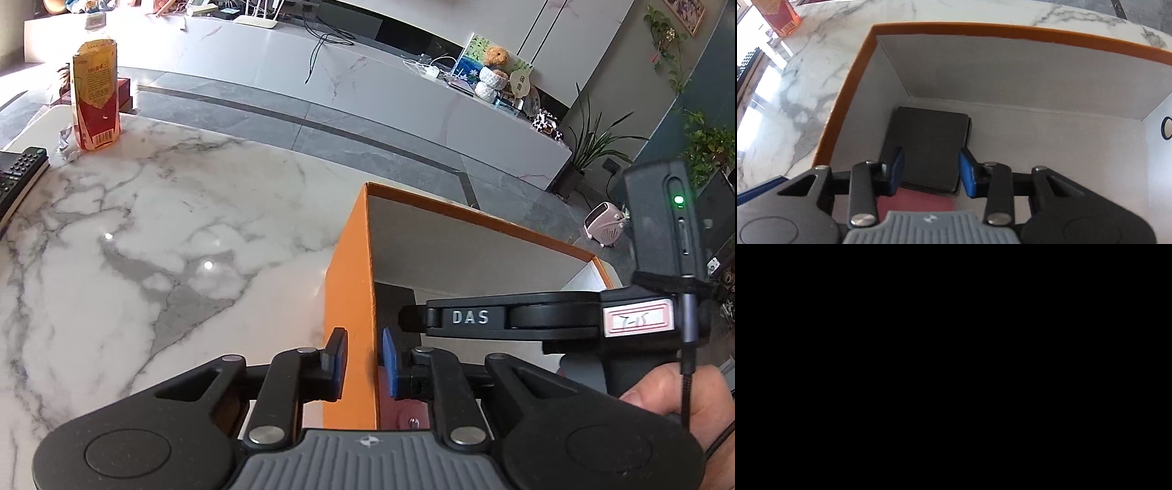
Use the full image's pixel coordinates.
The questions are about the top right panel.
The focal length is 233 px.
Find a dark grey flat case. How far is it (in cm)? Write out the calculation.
Pixel: (930, 137)
Edges: (915, 189), (931, 109)
Apparent size = sqrt((931 - 915)^2 + (189 - 109)^2) = 82 px
True size: about 7.5 cm
Distance = focal length * true size / apparent size = 233 * 7.5 / 82 = 21.3 cm
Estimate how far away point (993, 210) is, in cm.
6.0
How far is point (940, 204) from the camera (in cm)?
18.7
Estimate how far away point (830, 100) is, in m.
0.305
